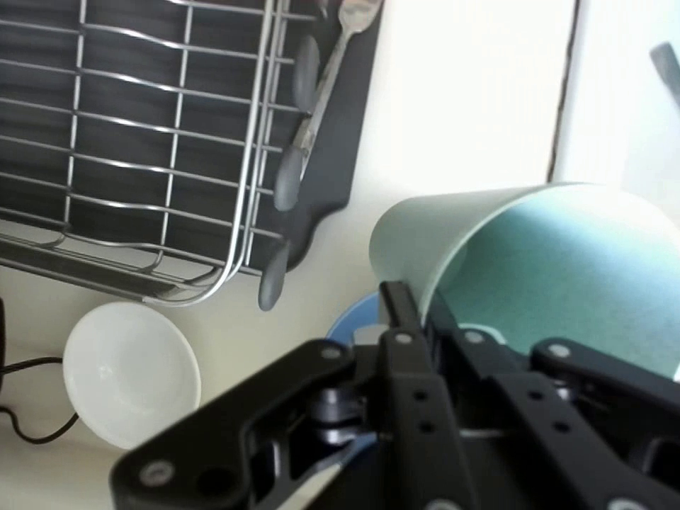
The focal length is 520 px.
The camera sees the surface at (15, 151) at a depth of 43 centimeters.
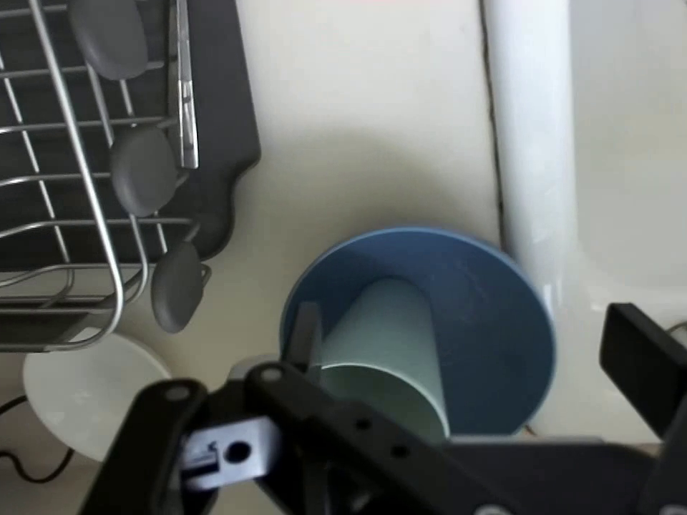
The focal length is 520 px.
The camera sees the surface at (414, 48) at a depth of 31 centimeters.
